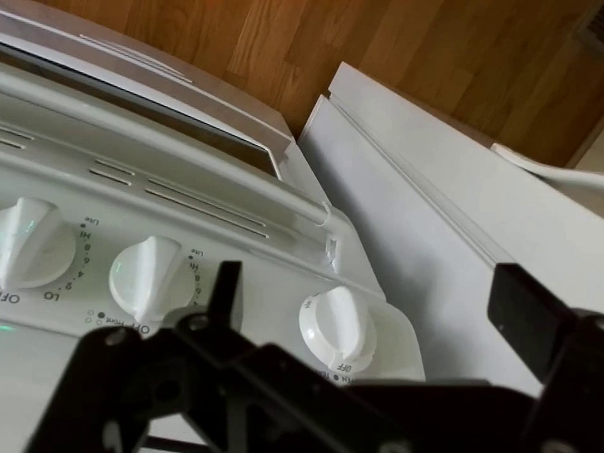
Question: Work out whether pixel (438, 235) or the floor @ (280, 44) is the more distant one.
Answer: The floor @ (280, 44)

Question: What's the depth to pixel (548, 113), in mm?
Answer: 1292 millimetres

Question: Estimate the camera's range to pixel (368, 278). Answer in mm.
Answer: 423 millimetres

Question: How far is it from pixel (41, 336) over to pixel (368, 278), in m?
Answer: 0.27 metres

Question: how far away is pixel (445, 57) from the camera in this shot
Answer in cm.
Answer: 117 centimetres

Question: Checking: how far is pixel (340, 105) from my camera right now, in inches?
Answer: 39 inches

